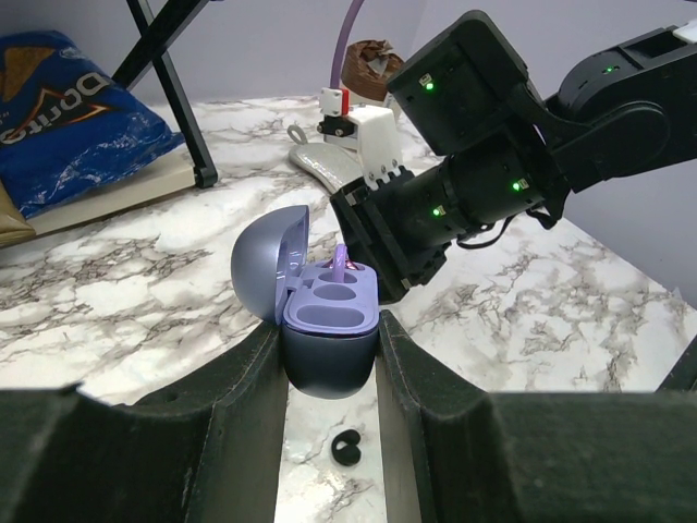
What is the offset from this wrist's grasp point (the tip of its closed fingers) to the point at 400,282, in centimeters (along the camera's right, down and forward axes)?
(4.5, -0.6, 19.2)

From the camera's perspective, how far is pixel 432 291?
0.48m

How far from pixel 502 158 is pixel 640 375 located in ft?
1.20

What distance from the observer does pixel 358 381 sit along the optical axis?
119 mm

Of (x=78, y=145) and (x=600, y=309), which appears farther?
(x=600, y=309)

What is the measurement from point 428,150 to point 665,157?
0.55 meters

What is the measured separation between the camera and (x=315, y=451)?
1.044 ft

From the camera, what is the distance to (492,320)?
0.47m

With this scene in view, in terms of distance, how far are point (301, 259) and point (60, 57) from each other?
0.47 m

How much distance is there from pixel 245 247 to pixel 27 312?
32.6 centimetres

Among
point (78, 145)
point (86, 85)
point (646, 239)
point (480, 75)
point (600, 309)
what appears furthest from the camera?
point (646, 239)

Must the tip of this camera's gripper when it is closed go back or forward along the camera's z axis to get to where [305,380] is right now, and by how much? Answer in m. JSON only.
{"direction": "back", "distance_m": 0.031}

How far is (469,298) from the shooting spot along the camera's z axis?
493mm

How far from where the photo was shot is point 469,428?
1.66 inches

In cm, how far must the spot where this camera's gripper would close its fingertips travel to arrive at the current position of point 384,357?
4.9

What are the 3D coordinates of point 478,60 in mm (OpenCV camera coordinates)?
(68, -111, 227)

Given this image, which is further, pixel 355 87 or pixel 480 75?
pixel 355 87

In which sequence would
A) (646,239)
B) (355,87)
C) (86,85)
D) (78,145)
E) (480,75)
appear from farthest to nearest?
(646,239) > (355,87) > (86,85) > (78,145) > (480,75)

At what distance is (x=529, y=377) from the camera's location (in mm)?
427

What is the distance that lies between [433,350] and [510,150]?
22.6cm

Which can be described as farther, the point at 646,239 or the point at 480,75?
the point at 646,239

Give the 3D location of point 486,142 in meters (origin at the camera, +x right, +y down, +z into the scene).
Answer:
(0.084, -0.077, 0.264)

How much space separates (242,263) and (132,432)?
72 mm

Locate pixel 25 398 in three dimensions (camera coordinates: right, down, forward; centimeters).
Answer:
(-2.7, 1.1, 3.4)

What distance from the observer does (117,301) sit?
369mm

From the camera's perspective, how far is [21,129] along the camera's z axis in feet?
1.35

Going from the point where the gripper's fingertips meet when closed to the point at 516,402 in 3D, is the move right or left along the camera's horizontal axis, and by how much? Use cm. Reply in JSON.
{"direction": "right", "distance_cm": 2.0}
